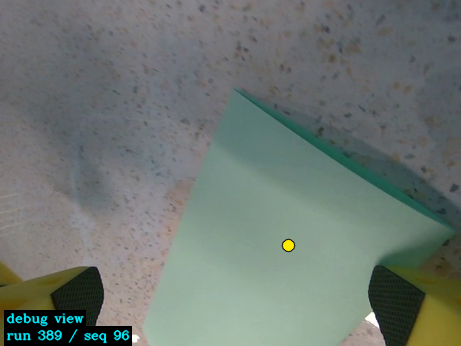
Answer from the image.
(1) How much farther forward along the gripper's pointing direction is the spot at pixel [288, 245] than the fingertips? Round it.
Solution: roughly 1 in
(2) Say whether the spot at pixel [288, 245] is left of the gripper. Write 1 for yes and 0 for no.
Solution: 0
